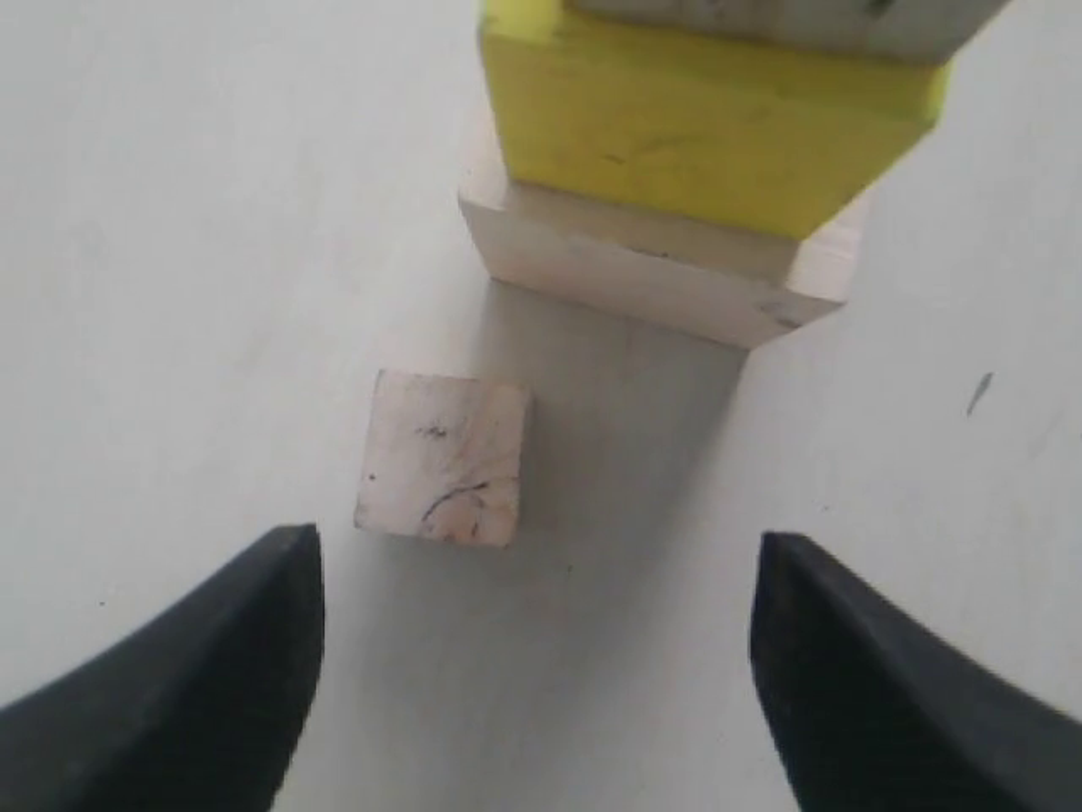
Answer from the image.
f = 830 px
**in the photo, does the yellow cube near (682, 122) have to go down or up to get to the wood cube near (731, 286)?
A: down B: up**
A

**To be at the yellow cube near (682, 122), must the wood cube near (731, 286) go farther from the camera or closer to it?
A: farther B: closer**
B

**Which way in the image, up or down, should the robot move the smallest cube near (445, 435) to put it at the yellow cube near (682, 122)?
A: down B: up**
B

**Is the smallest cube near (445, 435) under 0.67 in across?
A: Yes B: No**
B

